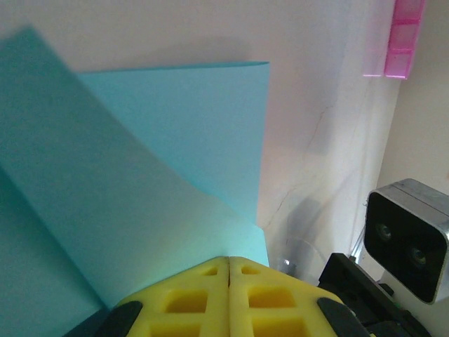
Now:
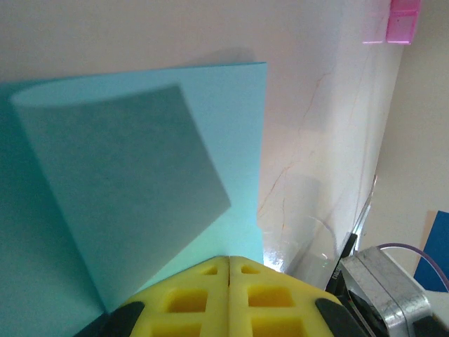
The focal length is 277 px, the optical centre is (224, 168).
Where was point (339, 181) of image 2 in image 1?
[339, 204]
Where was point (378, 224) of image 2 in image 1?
hidden
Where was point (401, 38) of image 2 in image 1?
[398, 73]
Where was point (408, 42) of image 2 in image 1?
[405, 77]
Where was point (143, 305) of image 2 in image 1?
on the gripper
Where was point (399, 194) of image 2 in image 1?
hidden
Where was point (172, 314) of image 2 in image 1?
on the gripper
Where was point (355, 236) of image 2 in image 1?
[354, 258]
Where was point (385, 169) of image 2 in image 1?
hidden
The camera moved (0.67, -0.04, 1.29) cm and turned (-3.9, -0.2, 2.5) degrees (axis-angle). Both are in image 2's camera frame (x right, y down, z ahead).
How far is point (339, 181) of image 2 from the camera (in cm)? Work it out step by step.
Match in image 1: (339, 204)
Lens distortion: small
Corrected for the turn = (339, 204) rotated by (3.9, 0.2, -2.5) degrees = (341, 180)
Disparity in x = 341 − 339 = 2 px, too small to triangulate
Depth by eye ≈ 25.6 cm
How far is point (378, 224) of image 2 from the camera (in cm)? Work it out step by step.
Match in image 1: hidden, so can't triangulate
Depth by eye ≈ 64.9 cm
